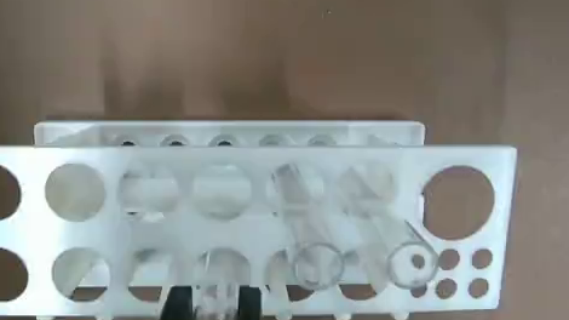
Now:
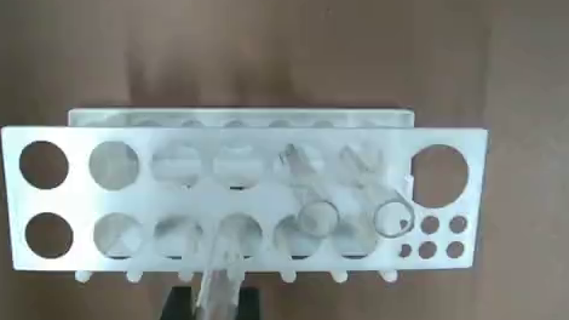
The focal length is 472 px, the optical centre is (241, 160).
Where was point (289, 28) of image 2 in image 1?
[284, 31]
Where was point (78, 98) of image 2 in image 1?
[45, 109]
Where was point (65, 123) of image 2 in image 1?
[30, 138]
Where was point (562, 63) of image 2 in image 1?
out of view
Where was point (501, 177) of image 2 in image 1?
[521, 196]
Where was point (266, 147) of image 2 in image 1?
[255, 169]
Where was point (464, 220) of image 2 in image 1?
[489, 253]
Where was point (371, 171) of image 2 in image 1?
[378, 198]
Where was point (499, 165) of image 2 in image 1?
[518, 182]
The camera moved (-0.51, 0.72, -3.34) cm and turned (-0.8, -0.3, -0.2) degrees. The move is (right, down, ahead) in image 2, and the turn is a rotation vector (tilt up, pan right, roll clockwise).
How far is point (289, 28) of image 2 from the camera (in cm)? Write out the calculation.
Same point in image 1: (284, 31)
Lens distortion: small
With the camera's turn undone = (284, 31) rotated by (0.8, 0.3, 0.2) degrees = (287, 24)
Disparity in y = 24 − 28 = -4 px, too small to triangulate
Depth ≈ 29.5 cm
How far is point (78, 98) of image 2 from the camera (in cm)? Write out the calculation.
Same point in image 1: (45, 109)
Lens distortion: small
With the camera's turn undone = (45, 109) rotated by (0.8, 0.3, 0.2) degrees = (48, 102)
Disparity in x = 48 − 78 = -30 px
Pixels from centre = 48 − 241 = -193 px
Depth = (focal length × move right − pixels from centre × move ahead) ÷ disparity = (472 × (-0.51) − (-193) × (-3.34)) ÷ (-30) = (-240.72 − 644.62) ÷ (-30) = -885.34 ÷ (-30) = 29.5 cm
